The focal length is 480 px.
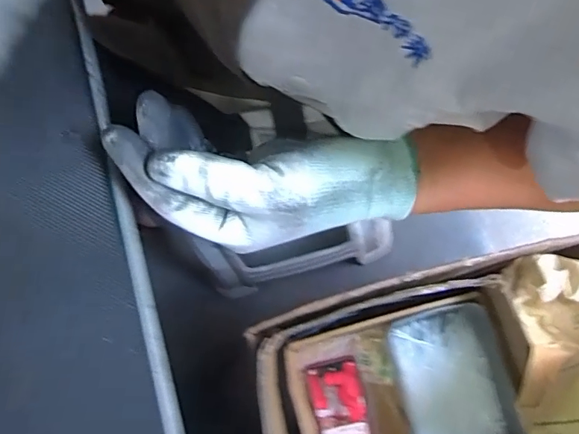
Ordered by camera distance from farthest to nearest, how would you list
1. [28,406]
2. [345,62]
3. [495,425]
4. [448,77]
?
[495,425] → [28,406] → [345,62] → [448,77]

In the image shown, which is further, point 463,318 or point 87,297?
point 463,318

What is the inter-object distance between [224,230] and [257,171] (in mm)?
42

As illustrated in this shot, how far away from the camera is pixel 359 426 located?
27.44 inches

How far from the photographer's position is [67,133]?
11.67 inches

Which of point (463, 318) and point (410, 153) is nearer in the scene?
point (410, 153)

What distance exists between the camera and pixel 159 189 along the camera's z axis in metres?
0.268

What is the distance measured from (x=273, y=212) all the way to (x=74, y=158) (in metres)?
0.130

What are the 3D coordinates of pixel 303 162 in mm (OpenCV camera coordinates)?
(8, -30, 263)

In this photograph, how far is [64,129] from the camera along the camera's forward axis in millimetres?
297

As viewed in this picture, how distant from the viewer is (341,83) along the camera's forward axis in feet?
0.722

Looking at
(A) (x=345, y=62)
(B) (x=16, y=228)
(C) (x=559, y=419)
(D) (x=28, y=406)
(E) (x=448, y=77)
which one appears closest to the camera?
(E) (x=448, y=77)

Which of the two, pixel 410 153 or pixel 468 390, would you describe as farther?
pixel 468 390

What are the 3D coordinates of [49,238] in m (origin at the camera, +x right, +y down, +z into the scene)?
(-0.139, 0.013, 0.287)

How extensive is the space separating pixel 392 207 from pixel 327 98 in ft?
0.268

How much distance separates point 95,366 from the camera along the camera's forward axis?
265 mm

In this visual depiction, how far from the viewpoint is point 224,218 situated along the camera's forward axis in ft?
0.901

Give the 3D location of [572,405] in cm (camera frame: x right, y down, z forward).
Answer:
(26.7, 17.7, 43.0)

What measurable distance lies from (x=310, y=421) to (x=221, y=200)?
0.546m

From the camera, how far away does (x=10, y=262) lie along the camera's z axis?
289 mm

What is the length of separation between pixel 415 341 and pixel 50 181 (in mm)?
576

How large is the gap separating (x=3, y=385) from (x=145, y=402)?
0.080 metres

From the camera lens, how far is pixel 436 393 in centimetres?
68.0
